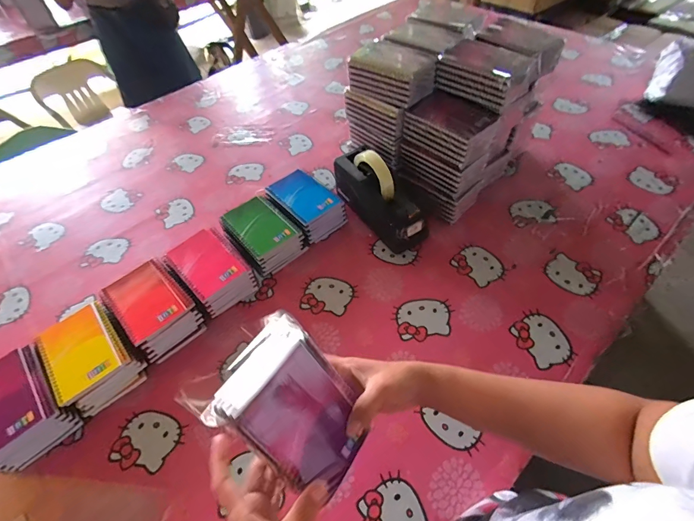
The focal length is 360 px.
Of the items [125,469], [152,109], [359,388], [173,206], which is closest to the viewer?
[359,388]

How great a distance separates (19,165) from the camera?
883 mm

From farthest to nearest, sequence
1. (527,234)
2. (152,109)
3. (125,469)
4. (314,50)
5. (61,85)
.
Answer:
1. (61,85)
2. (314,50)
3. (152,109)
4. (527,234)
5. (125,469)

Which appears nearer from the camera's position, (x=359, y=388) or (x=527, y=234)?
(x=359, y=388)

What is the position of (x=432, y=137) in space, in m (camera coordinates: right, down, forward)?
(0.143, -0.206, 0.602)

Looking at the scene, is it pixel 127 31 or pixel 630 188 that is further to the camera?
pixel 127 31

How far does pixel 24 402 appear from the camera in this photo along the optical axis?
0.463 meters

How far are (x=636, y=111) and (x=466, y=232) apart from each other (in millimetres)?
597

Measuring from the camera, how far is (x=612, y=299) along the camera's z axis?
56.5cm

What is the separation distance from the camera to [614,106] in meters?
0.881

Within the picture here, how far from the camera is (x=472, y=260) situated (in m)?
0.624

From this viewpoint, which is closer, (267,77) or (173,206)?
(173,206)

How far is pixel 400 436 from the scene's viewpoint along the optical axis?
46.5cm

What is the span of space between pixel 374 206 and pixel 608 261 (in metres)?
0.404

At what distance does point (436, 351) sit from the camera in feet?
1.755

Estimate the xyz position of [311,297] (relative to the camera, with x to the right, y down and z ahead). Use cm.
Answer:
(-5.9, 6.2, 59.9)

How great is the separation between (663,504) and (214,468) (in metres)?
0.325

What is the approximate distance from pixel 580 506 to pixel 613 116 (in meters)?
0.946

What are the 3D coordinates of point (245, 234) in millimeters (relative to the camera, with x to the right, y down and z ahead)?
(-172, -44, 613)

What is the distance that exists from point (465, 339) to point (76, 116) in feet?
8.009

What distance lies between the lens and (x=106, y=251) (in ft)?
2.260

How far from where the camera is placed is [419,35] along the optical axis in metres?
0.708

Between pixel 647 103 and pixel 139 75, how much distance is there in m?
1.794
